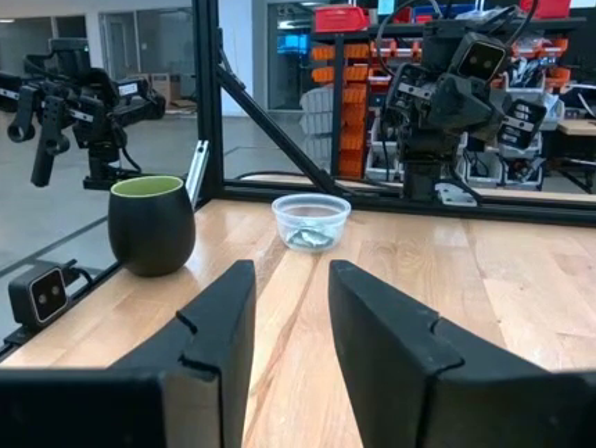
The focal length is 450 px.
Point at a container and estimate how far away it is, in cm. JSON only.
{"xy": [301, 221], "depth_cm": 58.8}
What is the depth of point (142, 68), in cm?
546.1
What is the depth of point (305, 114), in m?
2.61
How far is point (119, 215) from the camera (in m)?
0.49
